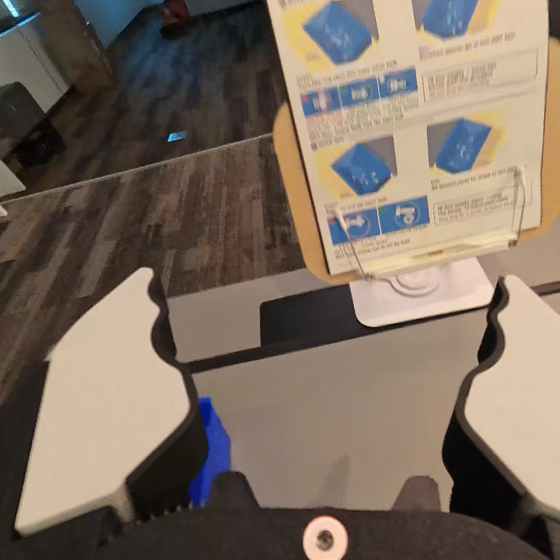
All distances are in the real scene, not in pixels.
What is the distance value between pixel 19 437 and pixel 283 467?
453mm

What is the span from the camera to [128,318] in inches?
3.98

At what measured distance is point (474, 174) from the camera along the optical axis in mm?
416

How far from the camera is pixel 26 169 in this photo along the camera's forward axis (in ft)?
11.54

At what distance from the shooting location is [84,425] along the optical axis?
0.07m

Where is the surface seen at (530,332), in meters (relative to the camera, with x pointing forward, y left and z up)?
(0.085, -0.064, -0.013)

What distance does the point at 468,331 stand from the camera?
517 millimetres

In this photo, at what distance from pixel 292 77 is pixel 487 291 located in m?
0.43

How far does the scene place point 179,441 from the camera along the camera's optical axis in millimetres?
70

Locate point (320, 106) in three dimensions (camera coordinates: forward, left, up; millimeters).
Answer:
(398, -48, 189)

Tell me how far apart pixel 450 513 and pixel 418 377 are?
490mm

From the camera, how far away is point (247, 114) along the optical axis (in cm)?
318.5

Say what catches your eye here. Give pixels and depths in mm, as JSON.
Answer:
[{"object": "grey table", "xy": [318, 405], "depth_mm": 511}, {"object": "white stand", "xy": [380, 305], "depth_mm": 591}]

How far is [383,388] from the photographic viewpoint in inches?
19.65

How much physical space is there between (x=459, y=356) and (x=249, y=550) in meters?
0.53
